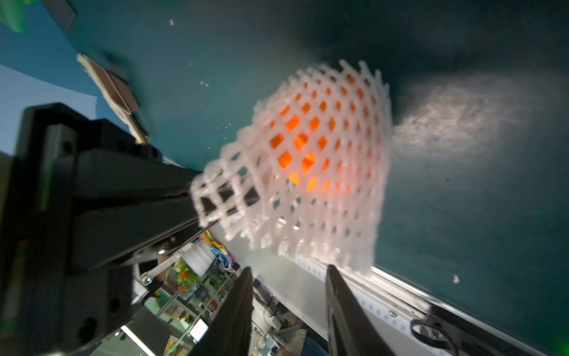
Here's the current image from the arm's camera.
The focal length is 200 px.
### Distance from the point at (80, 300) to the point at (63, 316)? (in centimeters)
0.6 centimeters.

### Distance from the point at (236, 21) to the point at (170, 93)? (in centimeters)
19.7 centimeters.

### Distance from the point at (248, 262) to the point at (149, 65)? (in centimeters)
58.4 centimeters.

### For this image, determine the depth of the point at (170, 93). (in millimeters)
303 millimeters.

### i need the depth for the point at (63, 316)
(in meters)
0.072 meters.

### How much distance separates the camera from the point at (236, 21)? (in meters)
0.159 meters.

